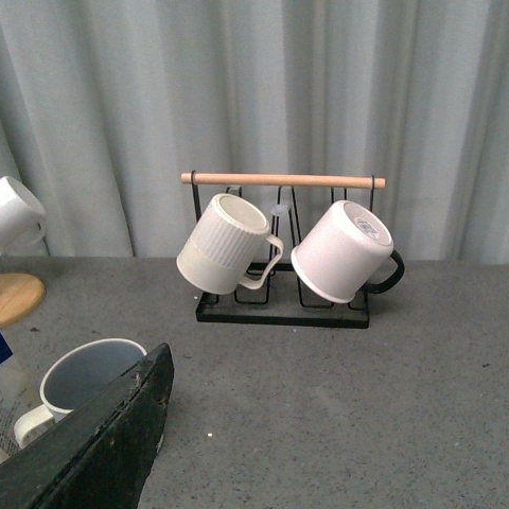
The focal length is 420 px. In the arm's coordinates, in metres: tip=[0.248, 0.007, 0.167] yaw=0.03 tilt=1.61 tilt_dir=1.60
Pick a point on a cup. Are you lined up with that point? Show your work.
Cup: pixel (231, 230)
Where the gripper would land if lowered vertically: below the picture
Gap right in the picture ~ -0.091 m
Gap up in the picture ~ 0.343 m
Picture right, in the arm's axes = (cos(yaw), sin(yaw)) = (cos(0.03), sin(0.03)) = (1.000, 0.030)
Picture up, in the arm's axes = (-sin(yaw), cos(yaw)) = (-0.030, 1.000)
Move = gap right * picture right + gap up * picture up = -0.091 * (1.000, 0.030) + 0.343 * (-0.030, 1.000) = (-0.101, 0.340) m
New position = tip + move = (0.248, 0.007) + (-0.101, 0.340) = (0.147, 0.347) m
Length of the move = sqrt((-0.101)**2 + 0.340**2) = 0.355 m
Lined up (within 0.02 m)? 0.355 >= 0.02, so no
